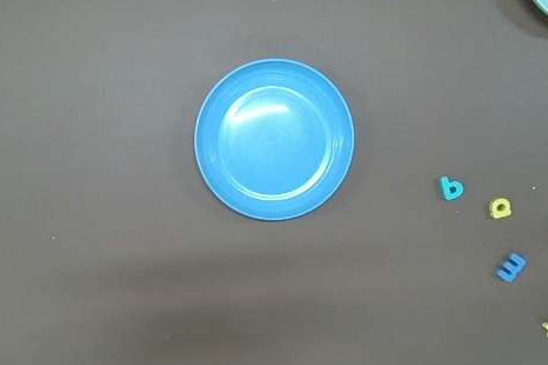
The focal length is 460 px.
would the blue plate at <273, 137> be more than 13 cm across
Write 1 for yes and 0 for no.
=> 1
